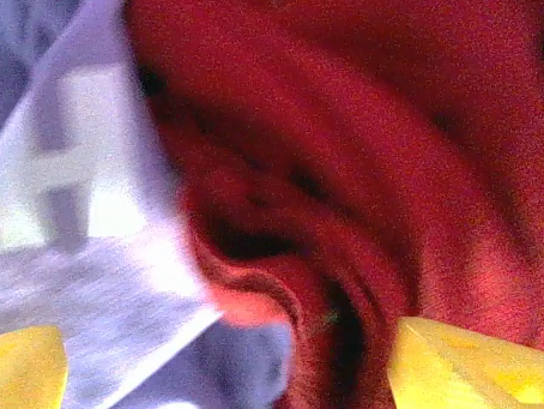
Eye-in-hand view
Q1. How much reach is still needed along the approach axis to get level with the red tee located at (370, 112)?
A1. 51mm

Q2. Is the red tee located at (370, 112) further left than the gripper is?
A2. No

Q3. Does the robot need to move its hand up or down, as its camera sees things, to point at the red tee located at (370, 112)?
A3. Up

